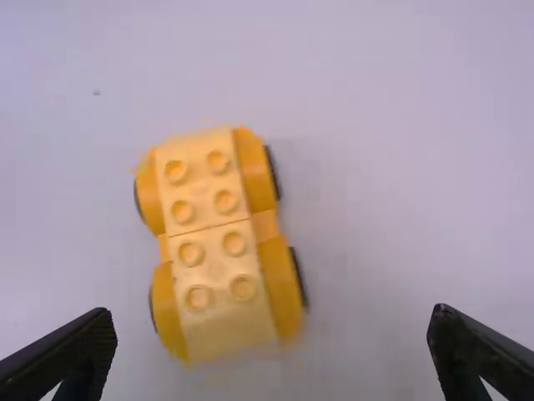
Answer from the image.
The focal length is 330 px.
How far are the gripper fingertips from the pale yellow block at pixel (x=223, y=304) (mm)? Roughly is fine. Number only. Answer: 24
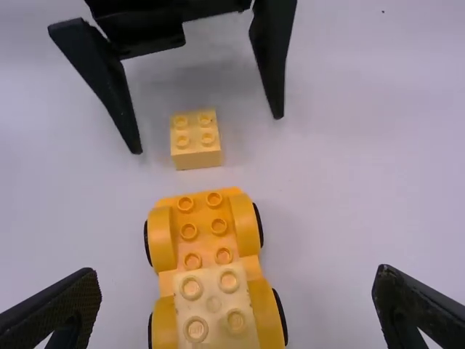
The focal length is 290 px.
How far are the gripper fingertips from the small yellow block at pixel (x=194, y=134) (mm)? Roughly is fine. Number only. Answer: 118
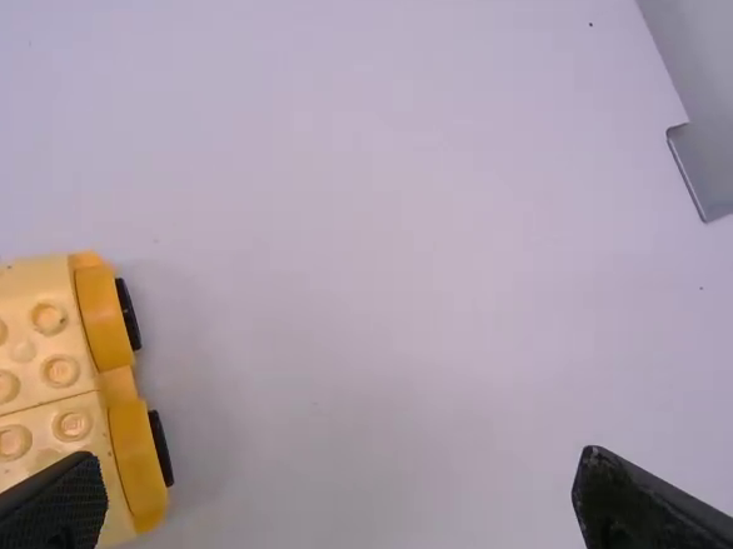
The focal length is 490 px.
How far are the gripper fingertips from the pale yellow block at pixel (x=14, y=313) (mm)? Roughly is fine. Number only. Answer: 108
